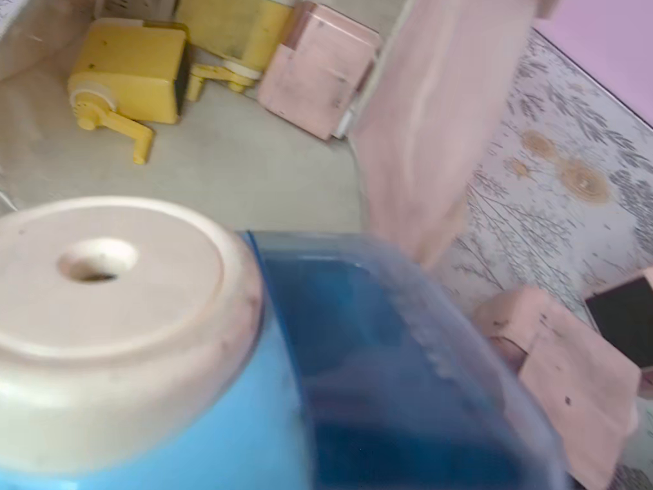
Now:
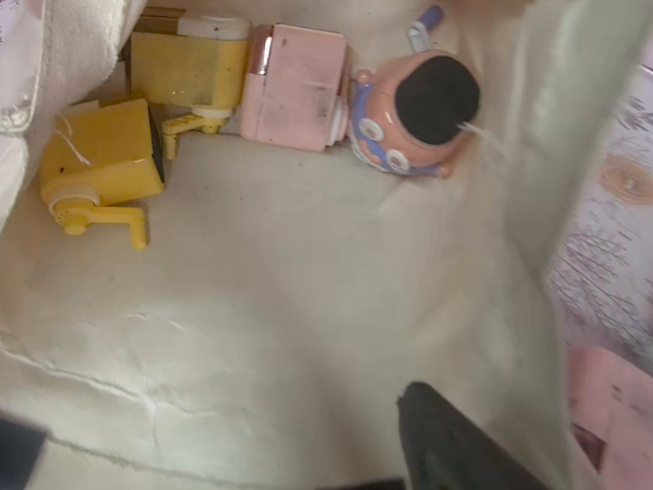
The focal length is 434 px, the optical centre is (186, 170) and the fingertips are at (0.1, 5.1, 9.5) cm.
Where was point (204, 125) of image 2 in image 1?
[230, 80]
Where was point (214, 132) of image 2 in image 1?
[239, 91]
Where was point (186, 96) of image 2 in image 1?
[221, 44]
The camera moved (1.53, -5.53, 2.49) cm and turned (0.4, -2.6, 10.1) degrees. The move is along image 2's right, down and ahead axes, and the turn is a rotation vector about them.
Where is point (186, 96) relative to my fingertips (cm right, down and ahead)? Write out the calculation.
In image 1: (221, 44)
Lens distortion: small, but non-square pixels can throw off triangulation
Depth: about 31.0 cm
Right of the camera: about 0.0 cm
Down from the camera: about -4.9 cm
Offset = (right, down, depth) - fingertips = (0.0, -4.9, 31.0) - (0.1, 5.1, 9.5) = (-0.1, -10.0, 21.5) cm
Would the fingertips close on that exact spot? no
